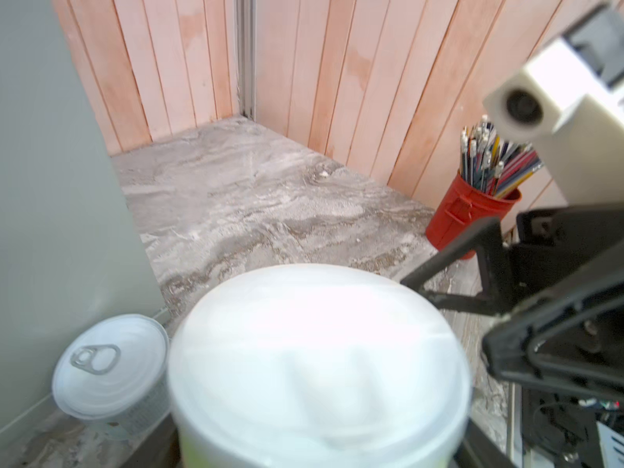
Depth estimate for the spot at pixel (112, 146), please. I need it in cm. about 52.9 cm
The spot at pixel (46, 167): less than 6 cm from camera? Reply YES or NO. NO
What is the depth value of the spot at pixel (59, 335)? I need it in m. about 0.199 m
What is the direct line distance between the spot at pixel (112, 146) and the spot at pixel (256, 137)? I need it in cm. about 29.2 cm
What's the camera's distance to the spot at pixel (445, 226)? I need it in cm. about 43.4 cm
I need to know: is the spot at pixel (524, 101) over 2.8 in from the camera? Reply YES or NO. YES
